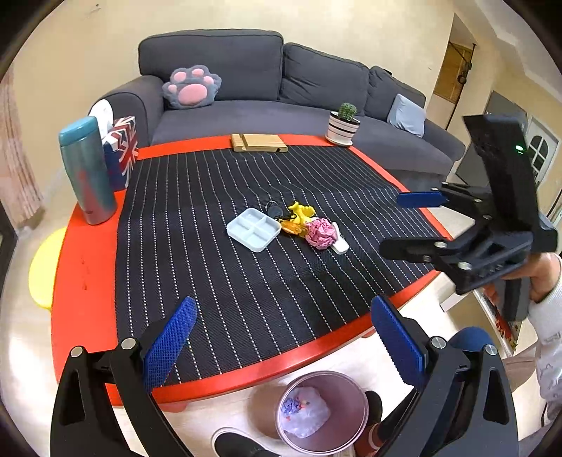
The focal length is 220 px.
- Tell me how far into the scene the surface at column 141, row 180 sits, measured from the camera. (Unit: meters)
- 0.33 m
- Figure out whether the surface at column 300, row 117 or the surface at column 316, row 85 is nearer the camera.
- the surface at column 300, row 117
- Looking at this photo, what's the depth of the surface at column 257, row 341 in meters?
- 0.19 m
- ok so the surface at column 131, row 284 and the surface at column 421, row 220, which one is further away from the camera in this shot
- the surface at column 421, row 220
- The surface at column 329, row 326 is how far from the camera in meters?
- 0.22 m
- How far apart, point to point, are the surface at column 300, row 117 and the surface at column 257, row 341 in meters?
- 0.96 m
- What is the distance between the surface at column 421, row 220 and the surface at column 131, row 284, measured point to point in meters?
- 0.53 m
